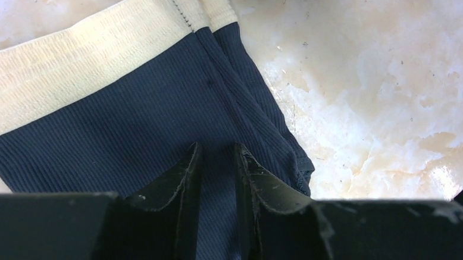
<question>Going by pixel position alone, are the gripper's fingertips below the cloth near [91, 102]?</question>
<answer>Yes.</answer>
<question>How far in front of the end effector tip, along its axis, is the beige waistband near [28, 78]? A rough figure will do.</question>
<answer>2 cm along the approach axis.</answer>
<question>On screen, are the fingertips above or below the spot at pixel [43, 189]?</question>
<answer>The fingertips appear above the spot at pixel [43, 189] in the frame.</answer>
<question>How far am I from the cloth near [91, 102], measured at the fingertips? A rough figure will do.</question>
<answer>About 7 cm.</answer>
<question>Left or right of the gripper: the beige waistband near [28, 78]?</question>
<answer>Left for the beige waistband near [28, 78].</answer>
